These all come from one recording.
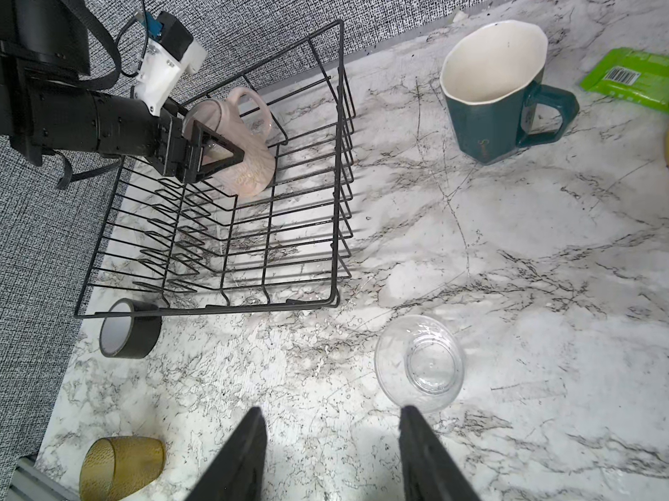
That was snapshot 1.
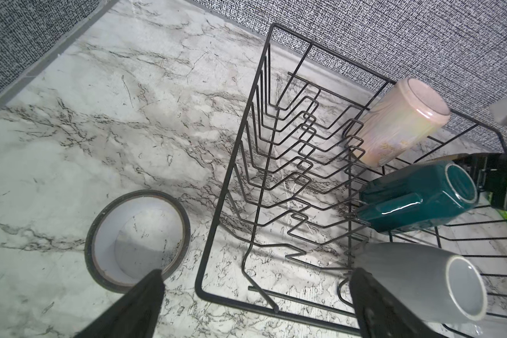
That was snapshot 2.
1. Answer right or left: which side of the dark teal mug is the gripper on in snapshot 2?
left
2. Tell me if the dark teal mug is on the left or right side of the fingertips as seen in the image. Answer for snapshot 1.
right
